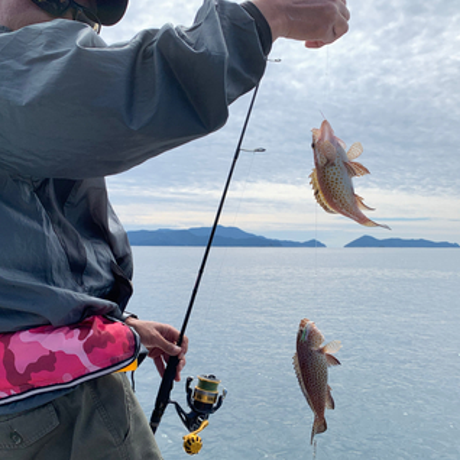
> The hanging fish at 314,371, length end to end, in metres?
0.177 m
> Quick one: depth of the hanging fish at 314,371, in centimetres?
92.8 cm
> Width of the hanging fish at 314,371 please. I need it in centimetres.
7.0 cm
